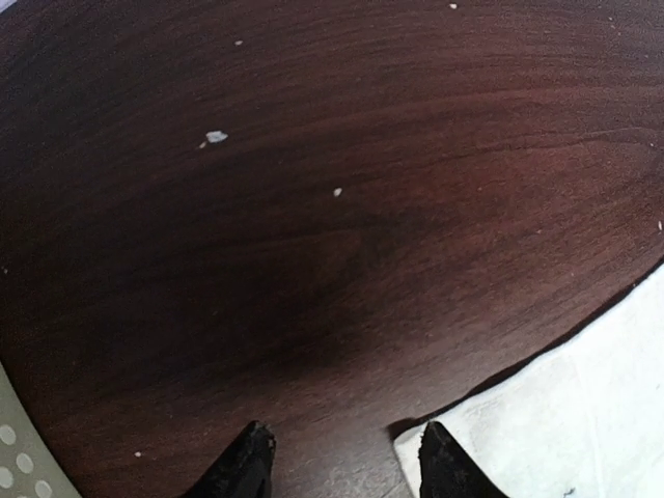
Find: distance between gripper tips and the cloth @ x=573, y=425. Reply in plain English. Measured from the fingertips, the cloth @ x=573, y=425 is 0.134 metres away.
